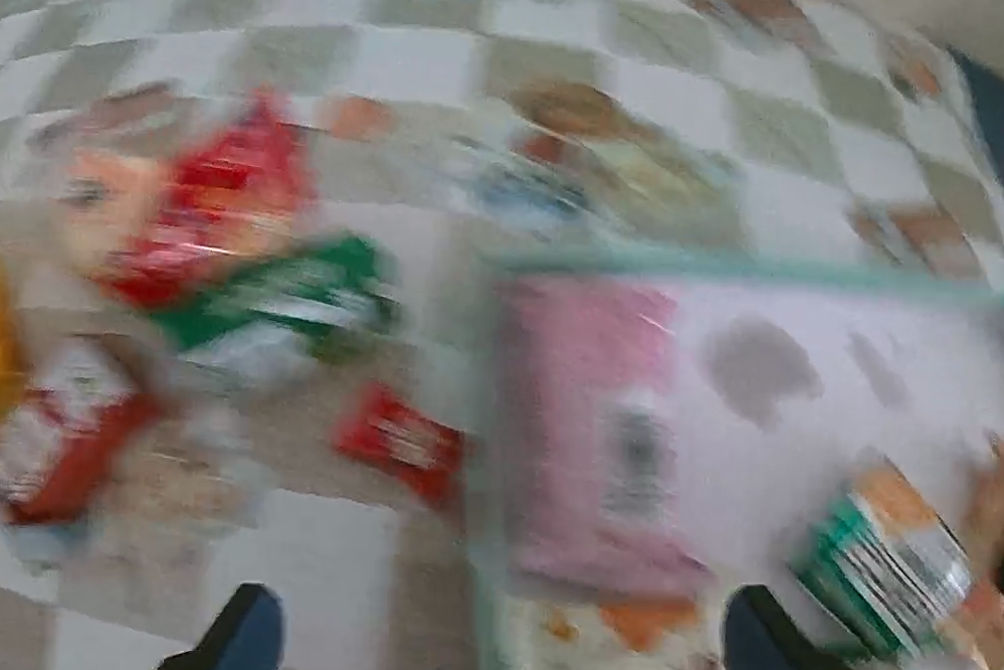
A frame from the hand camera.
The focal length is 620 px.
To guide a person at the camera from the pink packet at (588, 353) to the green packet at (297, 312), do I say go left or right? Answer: left
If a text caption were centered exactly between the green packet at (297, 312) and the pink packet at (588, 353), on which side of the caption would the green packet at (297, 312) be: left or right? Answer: left
